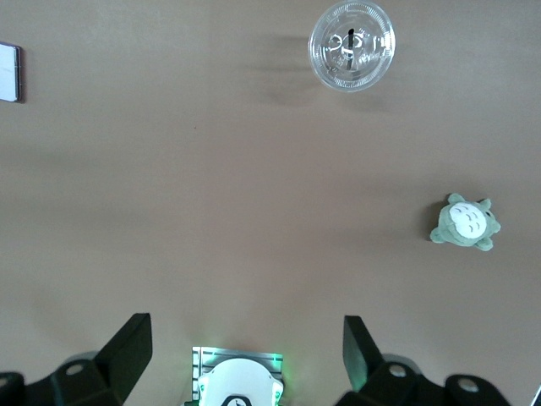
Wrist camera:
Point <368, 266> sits 25.0in from the camera.
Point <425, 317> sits 26.5in from the camera.
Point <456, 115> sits 21.2in from the camera.
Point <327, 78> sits 15.3in from the camera.
